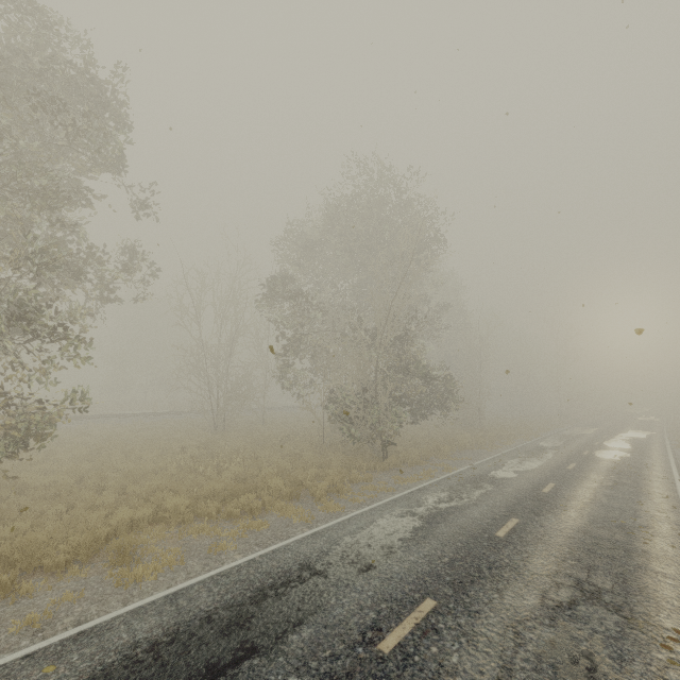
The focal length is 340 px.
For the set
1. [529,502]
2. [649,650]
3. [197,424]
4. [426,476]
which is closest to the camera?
[649,650]

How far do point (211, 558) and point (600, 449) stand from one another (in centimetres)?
2319

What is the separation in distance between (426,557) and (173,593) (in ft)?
16.1

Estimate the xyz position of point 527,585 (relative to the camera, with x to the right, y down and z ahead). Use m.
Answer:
(3.45, 4.52, 6.25)

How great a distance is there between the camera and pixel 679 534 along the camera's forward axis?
29.1 feet

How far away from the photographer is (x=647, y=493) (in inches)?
487

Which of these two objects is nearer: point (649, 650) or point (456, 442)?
point (649, 650)

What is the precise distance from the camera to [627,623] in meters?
5.39

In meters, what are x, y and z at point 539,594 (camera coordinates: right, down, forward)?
(3.52, 4.50, 6.01)

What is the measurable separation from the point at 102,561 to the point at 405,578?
634 cm

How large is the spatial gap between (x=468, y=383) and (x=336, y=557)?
26666mm

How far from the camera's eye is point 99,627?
5078 millimetres

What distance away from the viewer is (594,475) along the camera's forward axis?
14562mm

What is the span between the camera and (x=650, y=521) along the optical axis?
31.9 ft

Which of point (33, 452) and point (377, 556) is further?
point (33, 452)

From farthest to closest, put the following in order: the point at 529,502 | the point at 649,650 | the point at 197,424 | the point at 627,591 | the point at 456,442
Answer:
the point at 197,424
the point at 456,442
the point at 529,502
the point at 627,591
the point at 649,650

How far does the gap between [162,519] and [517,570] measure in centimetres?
898

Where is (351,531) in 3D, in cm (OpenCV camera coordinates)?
(28, 480, 851)

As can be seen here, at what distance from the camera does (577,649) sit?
15.7ft

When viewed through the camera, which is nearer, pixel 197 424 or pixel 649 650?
pixel 649 650

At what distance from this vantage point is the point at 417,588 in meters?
6.08

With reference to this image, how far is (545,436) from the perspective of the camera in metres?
27.3
